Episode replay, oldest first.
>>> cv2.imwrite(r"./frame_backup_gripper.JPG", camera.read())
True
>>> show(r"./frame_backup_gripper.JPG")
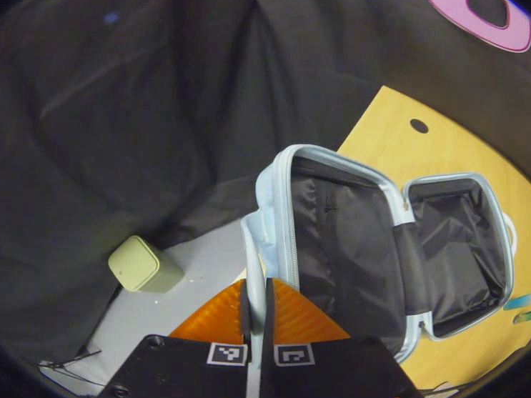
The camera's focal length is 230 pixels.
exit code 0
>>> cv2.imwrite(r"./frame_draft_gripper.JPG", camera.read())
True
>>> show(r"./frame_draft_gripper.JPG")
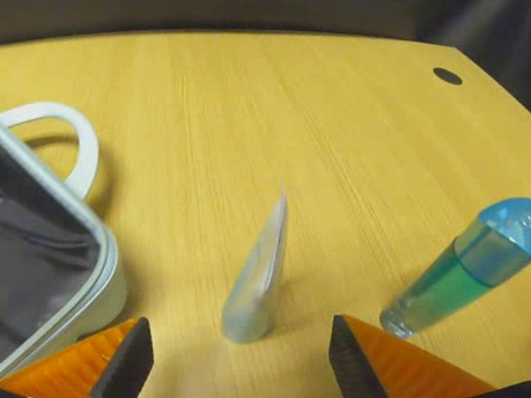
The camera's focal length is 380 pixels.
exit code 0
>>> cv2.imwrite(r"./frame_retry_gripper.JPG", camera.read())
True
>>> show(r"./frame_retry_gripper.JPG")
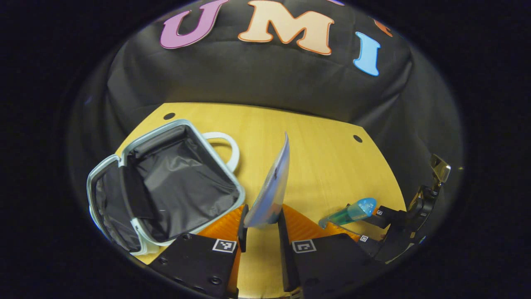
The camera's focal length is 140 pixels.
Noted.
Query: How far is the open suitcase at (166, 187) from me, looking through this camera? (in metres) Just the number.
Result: 0.23
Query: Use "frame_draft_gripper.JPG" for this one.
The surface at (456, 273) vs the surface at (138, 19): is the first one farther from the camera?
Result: no
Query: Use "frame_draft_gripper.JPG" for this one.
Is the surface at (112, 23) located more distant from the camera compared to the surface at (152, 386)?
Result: yes
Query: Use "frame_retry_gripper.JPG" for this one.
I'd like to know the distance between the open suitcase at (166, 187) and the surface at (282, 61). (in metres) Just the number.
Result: 0.57
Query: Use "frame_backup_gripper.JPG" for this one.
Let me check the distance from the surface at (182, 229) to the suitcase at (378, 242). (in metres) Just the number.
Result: 0.92
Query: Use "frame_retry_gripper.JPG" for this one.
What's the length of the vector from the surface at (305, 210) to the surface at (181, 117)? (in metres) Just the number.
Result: 0.57
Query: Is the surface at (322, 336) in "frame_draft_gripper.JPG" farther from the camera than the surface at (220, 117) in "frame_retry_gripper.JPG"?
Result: no
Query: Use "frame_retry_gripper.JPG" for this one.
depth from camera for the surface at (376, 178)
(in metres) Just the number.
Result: 0.34
